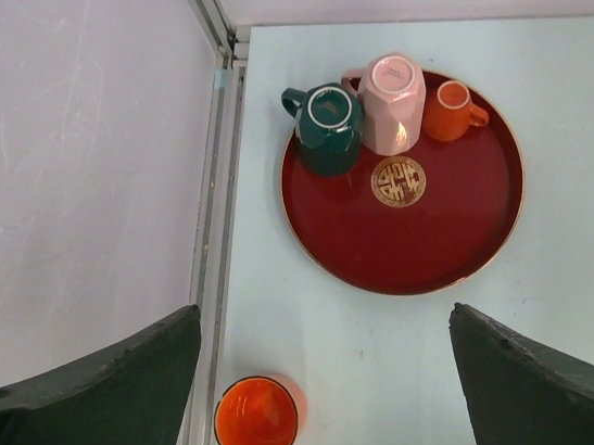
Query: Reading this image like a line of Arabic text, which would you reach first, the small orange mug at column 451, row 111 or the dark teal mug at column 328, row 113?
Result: The small orange mug.
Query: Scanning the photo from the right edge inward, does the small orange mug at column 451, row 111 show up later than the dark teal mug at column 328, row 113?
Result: No.
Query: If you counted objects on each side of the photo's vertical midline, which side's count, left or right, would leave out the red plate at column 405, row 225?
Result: Left.
